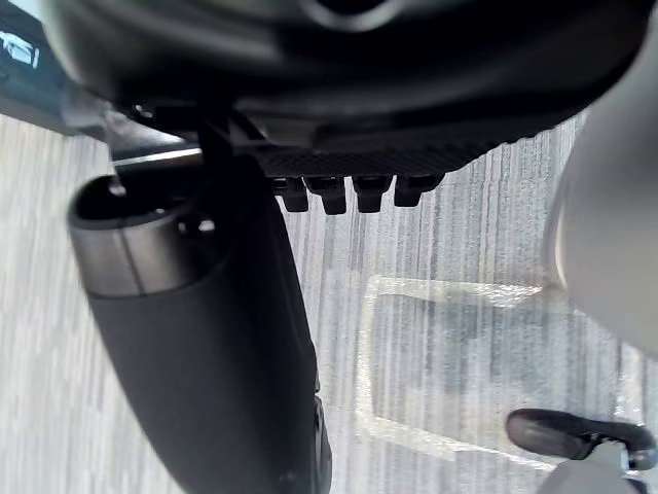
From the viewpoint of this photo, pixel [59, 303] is 117.0 centimeters away.
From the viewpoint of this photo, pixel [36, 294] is 125.4 centimeters away.
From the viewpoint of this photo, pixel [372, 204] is 13.7 centimeters away.
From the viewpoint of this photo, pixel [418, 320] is 59.7 centimeters away.
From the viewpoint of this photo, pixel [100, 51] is 4.2 centimeters away.
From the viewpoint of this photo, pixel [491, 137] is 6.2 centimeters away.
